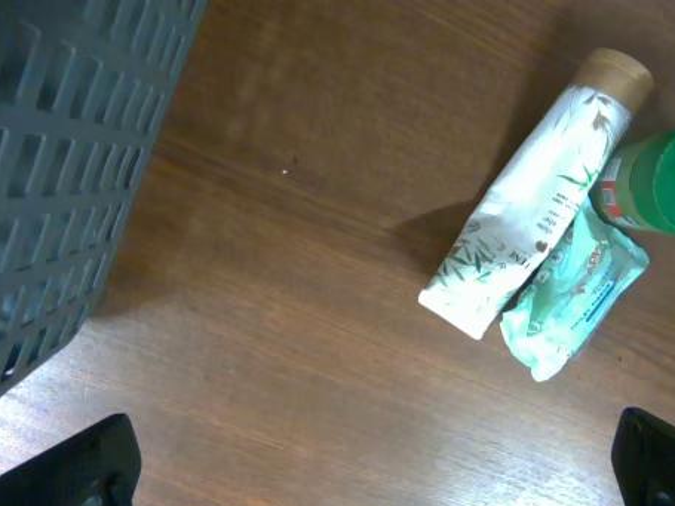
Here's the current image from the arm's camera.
Input: Want the packet at (597,261) farther from the image centre? Push it from which side, left or right?
Output: left
Input: Once the photo is flipped top to bottom, which side of the frame holds the grey basket at (40,76), right or left?
Output: left
